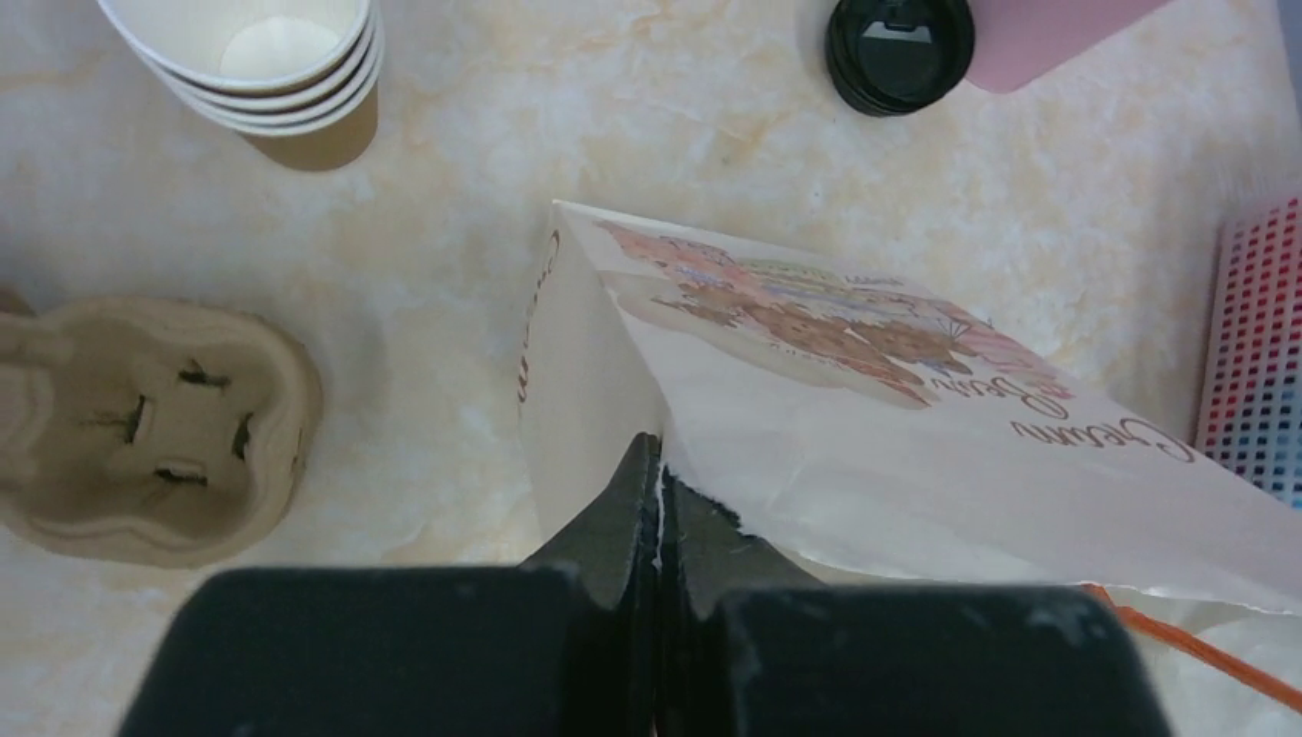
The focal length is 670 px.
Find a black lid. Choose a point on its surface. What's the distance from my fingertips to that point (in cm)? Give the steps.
Where the fingertips would meet: pixel (661, 455), depth ≈ 14.9 cm
Black lid: pixel (902, 42), depth ≈ 43.3 cm
Forward = object depth - fingertip depth = 43.3 - 14.9 = 28.4 cm
Right of the fingertips ≈ 15.8 cm
Down from the fingertips ≈ -23.4 cm
Straight-line distance = √(forward² + right² + down²) = √(28.4² + 15.8² + (-23.4)²) = 40.0 cm
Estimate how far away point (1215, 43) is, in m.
0.557
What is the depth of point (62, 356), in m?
0.263
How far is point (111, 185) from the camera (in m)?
0.326
